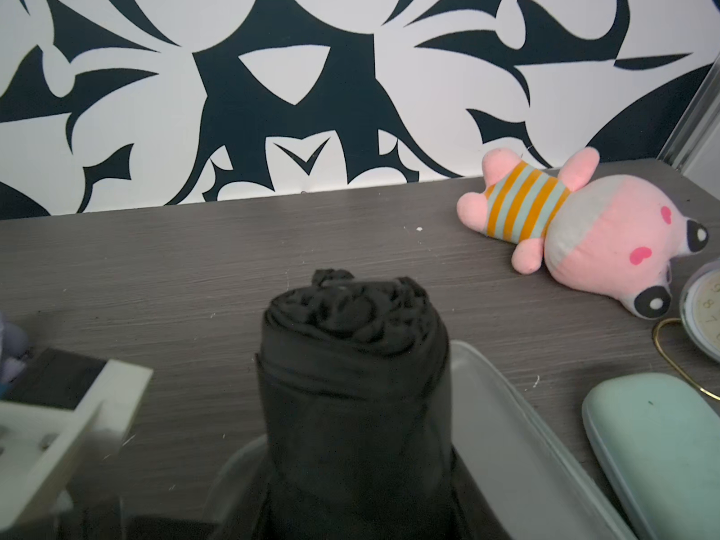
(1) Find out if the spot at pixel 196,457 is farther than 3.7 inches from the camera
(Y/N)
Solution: Y.
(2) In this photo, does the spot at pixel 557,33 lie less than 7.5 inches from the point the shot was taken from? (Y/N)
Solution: N.
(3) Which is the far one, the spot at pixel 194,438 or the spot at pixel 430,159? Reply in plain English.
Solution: Of the pair the spot at pixel 194,438 and the spot at pixel 430,159, the one farther out is the spot at pixel 430,159.
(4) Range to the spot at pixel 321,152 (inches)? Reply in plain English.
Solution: The estimated depth of the spot at pixel 321,152 from the camera is 18.6 inches.
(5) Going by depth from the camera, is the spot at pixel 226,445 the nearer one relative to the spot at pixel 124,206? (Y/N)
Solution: Y.
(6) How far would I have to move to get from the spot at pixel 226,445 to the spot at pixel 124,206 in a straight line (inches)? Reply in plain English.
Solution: The Euclidean distance from the spot at pixel 226,445 to the spot at pixel 124,206 measures 17.8 inches.
